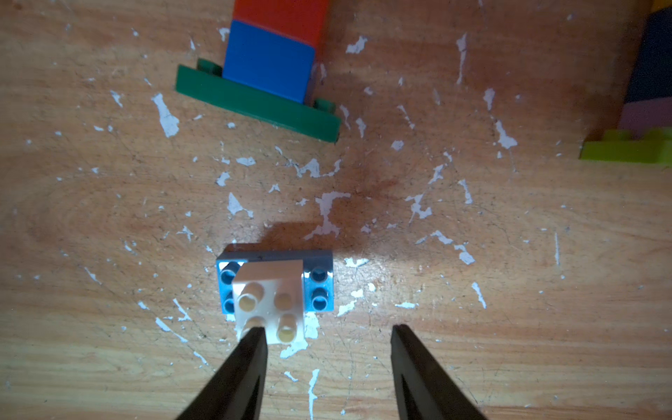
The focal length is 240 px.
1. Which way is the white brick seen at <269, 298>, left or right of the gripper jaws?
Left.
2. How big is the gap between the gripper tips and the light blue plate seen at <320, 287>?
3.4 cm.
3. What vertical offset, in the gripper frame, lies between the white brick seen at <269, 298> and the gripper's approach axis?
0.4 cm up.
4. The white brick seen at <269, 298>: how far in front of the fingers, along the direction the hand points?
1.5 cm.
